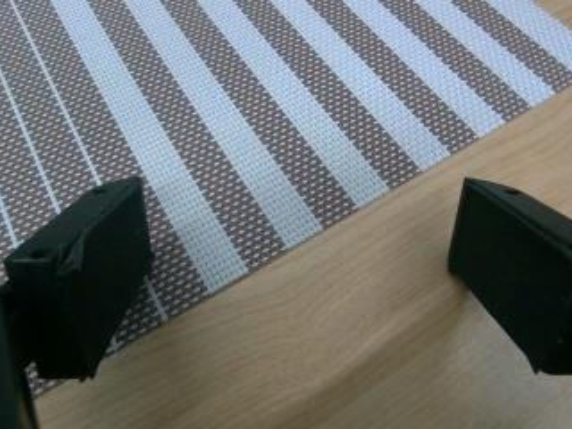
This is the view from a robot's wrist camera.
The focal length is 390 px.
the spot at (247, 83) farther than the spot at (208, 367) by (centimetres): 3.5
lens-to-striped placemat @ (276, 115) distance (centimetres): 12.0
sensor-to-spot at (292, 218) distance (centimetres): 10.6
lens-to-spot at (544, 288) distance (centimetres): 6.8
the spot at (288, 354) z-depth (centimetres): 9.2
